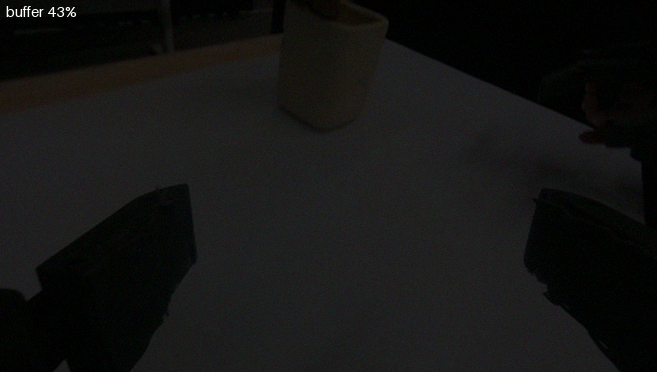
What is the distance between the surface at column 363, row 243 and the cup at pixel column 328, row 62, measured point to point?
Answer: Somewhere around 16.7 cm.
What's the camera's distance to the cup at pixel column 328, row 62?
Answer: The cup at pixel column 328, row 62 sits about 30.5 cm away.
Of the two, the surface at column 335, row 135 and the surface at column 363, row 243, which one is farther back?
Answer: The surface at column 335, row 135.
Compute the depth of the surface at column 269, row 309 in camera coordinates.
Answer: The depth is 19.7 cm.
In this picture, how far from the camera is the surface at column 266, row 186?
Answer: It's 27.6 cm away.
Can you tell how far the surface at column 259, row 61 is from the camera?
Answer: 46.4 cm or so.
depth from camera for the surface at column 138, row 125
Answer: Estimated at 30.3 cm.
